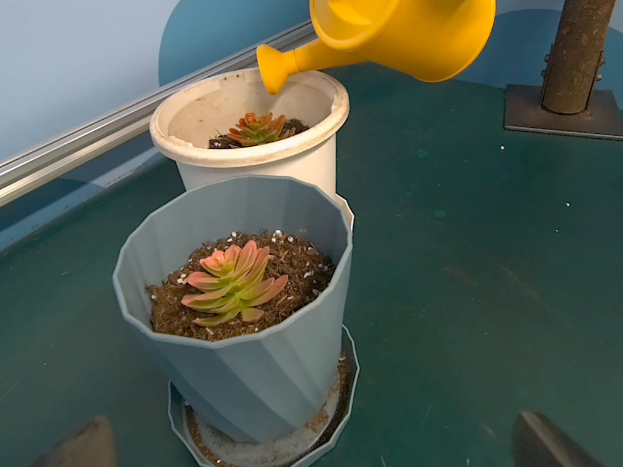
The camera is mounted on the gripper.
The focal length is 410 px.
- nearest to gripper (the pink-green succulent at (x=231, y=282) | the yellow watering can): The pink-green succulent
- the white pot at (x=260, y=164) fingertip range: 0.215 meters
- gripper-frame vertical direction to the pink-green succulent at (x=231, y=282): Down
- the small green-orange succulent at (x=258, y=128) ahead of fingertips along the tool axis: 0.277 meters
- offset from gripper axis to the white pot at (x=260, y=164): Left by 0.038 meters, down by 0.033 meters
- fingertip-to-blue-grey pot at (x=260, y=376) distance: 0.113 meters
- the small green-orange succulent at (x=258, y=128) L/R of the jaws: Left
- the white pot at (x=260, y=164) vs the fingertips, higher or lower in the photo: Higher
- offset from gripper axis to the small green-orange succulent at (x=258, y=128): Left by 0.047 meters, down by 0.032 meters
